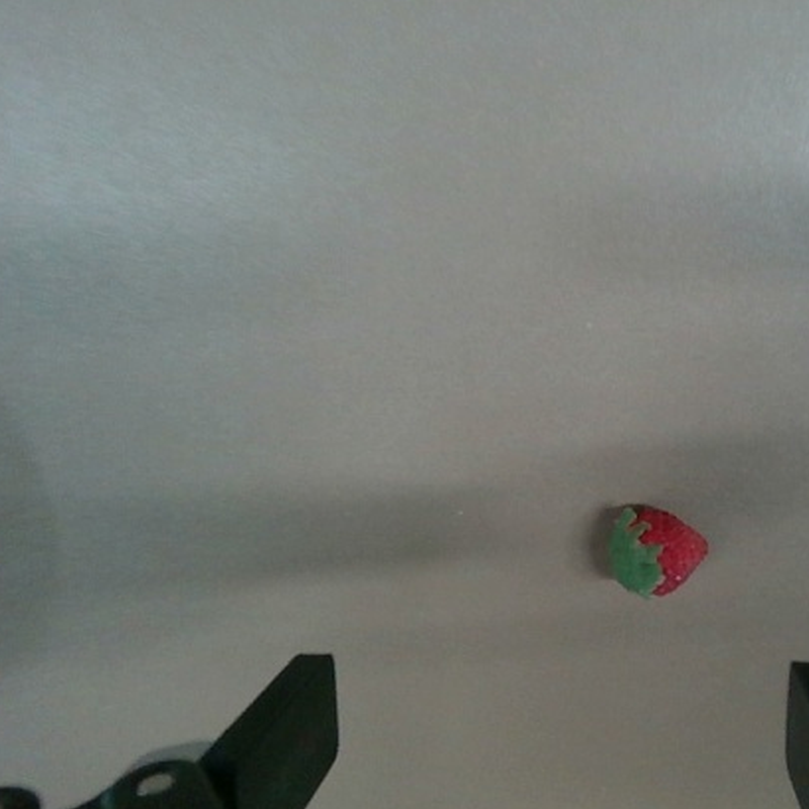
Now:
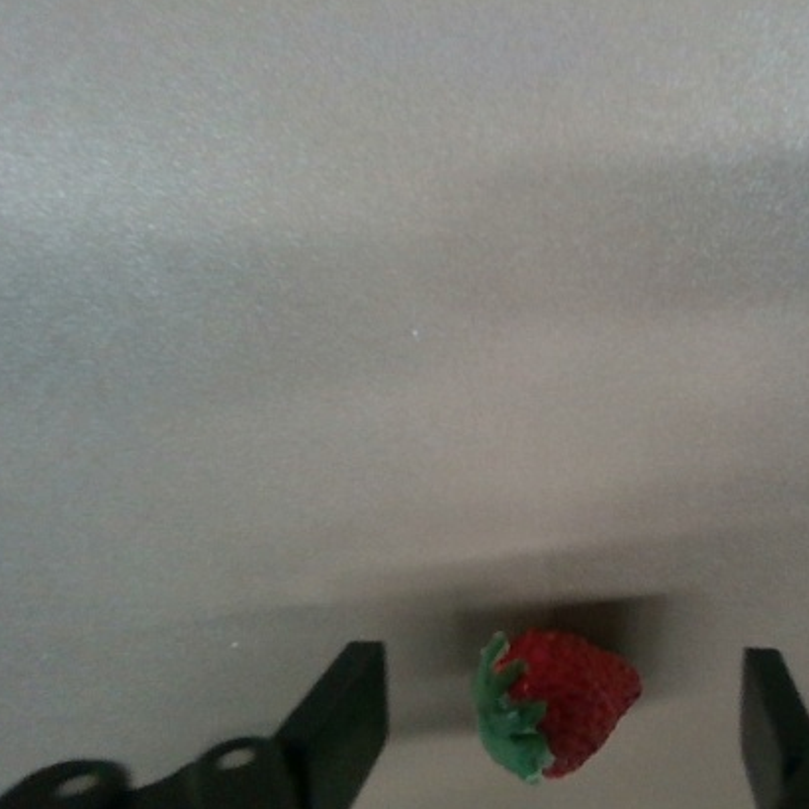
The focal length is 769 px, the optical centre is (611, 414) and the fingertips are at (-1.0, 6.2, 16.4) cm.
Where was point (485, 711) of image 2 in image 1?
[617, 551]
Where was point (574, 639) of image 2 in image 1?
[673, 518]
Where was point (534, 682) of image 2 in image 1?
[653, 535]
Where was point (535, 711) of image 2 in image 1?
[655, 550]
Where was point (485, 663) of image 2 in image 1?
[621, 525]
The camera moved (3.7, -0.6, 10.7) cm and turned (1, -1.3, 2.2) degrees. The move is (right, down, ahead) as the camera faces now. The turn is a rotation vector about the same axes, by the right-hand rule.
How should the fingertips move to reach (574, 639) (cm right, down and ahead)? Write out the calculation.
Same point in image 1: (673, 518)
Lens distortion: small
Corrected for the turn = (673, 518) rotated by (-1, 1.3, -2.2) degrees = (695, 529)
Shift in x = 695 − 574 = 121 px
Pixels from centre = 695 − 611 = 84 px
Depth = (focal length × move right − pixels from centre × move ahead) ÷ shift = (769 × 3.7 − 84 × 10.7) ÷ 121 = (2845.3 − 898.8) ÷ 121 = 1946.5 ÷ 121 = 16.1 cm
Right of the camera = (x − centre x) × depth ÷ focal length = (574 − 611) × 16.1 ÷ 769 = -0.8 cm
Down from the camera = (y − centre y) × depth ÷ focal length = (639 − 414) × 16.1 ÷ 769 = 4.7 cm
From the fingertips = (right, down, depth) − fingertips = (-0.8, 4.7, 16.1) − (-1.0, 6.2, 16.4) = (0.2, -1.5, -0.3) cm
Would closing now pinch that exact spot? maybe
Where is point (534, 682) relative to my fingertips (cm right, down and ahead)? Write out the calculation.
Same point in image 1: (653, 535)
Lens distortion: small
Corrected for the turn = (653, 535) rotated by (-1, 1.3, -2.2) degrees = (676, 547)
Shift in x = 676 − 534 = 142 px
Pixels from centre = 676 − 611 = 65 px
Depth = (focal length × move right − pixels from centre × move ahead) ÷ shift = (769 × 3.7 − 65 × 10.7) ÷ 142 = (2845.3 − 695.5) ÷ 142 = 2149.8 ÷ 142 = 15.1 cm
Right of the camera = (x − centre x) × depth ÷ focal length = (534 − 611) × 15.1 ÷ 769 = -1.5 cm
Down from the camera = (y − centre y) × depth ÷ focal length = (682 − 414) × 15.1 ÷ 769 = 5.3 cm
From the fingertips = (right, down, depth) − fingertips = (-1.5, 5.3, 15.1) − (-1.0, 6.2, 16.4) = (-0.5, -0.9, -1.3) cm
Would closing now pinch that exact spot? maybe
